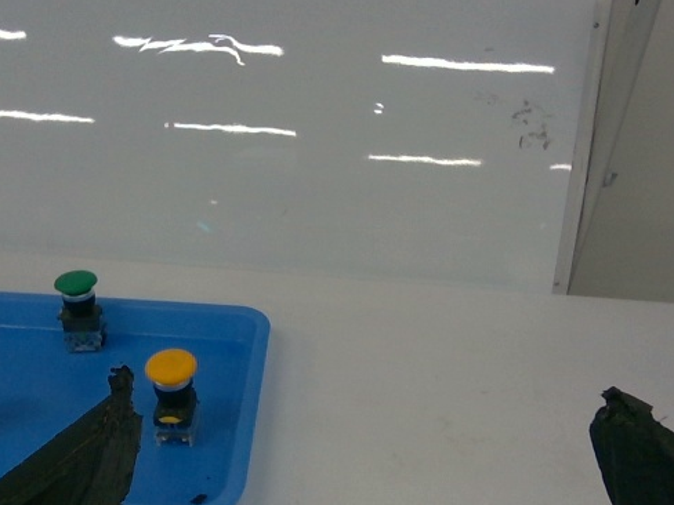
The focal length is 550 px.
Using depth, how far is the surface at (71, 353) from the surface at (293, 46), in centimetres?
About 43.6 centimetres.
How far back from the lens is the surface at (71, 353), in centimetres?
About 52.1 centimetres.
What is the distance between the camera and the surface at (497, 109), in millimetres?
About 697 millimetres.
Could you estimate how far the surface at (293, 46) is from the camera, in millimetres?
About 682 millimetres.
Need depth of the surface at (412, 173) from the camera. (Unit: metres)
About 0.708 metres.
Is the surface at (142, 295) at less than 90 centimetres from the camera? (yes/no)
Yes.
